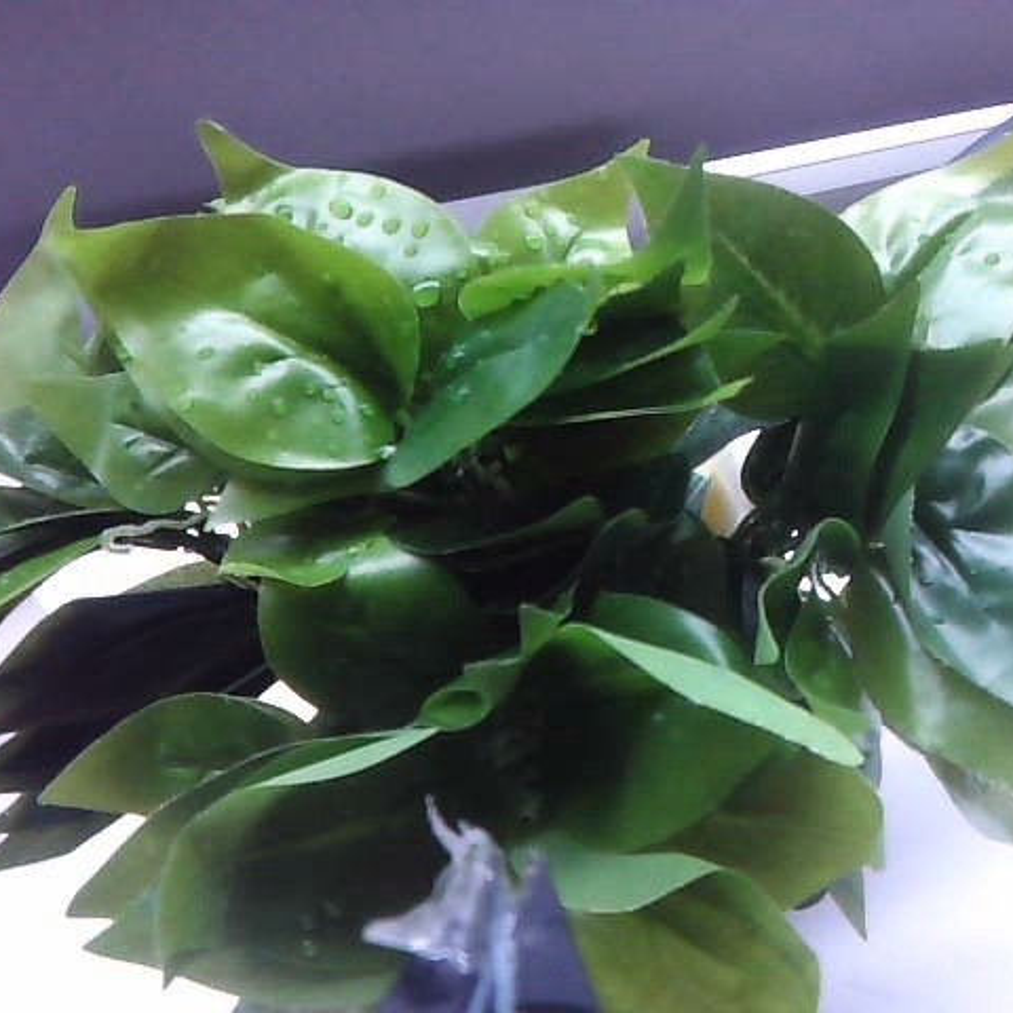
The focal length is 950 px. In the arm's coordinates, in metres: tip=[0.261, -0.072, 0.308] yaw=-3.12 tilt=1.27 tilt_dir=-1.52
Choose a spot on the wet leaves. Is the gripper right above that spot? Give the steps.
Wet leaves: at (543, 530)
Where the gripper would land: below the picture
Gap right in the picture ≈ -0.006 m
Gap up in the picture ≈ 0.086 m
Picture right, in the arm's axes = (cos(yaw), sin(yaw)) = (cos(-3.12), sin(-3.12)) = (-1.000, -0.022)
Picture up, in the arm's axes = (-sin(yaw), cos(yaw)) = (0.022, -1.000)
Move = gap right · picture right + gap up · picture up = -0.006 · (-1.000, -0.022) + 0.086 · (0.022, -1.000) = (0.008, -0.086) m
Target = tip + move = (0.261, -0.072) + (0.008, -0.086) = (0.269, -0.158) m
Length of the move = √(0.008² + (-0.086)²) = 0.086 m
Lined up (within 0.02 m)? 0.086 ≥ 0.02, so no
